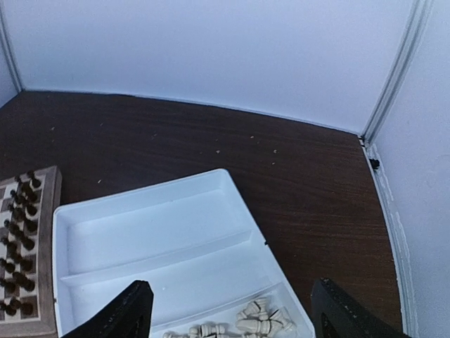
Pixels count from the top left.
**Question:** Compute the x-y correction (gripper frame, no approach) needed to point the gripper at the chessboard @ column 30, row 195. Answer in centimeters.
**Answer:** It's 31.9 centimeters left and 7.0 centimeters down in the gripper's frame.

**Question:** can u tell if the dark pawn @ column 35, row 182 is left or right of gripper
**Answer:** The answer is left.

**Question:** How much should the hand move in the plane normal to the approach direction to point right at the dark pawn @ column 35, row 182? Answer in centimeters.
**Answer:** Aligning the claw with the dark pawn @ column 35, row 182 in the gripper's frame takes 32.9 centimeters left and 6.3 centimeters down.

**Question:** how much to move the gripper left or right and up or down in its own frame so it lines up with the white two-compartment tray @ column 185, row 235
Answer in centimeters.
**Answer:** Move 6.2 centimeters left and 12.9 centimeters down.

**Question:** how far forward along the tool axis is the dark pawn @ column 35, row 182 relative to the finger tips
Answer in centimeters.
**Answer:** 21.2 centimeters or so.

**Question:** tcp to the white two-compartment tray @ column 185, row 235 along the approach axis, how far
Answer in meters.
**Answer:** Estimated 0.193 meters.

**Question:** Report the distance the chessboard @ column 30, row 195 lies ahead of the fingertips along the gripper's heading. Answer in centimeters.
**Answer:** The chessboard @ column 30, row 195: 18.3 centimeters.

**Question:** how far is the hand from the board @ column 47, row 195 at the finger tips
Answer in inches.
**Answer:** That's about 14.6 inches.

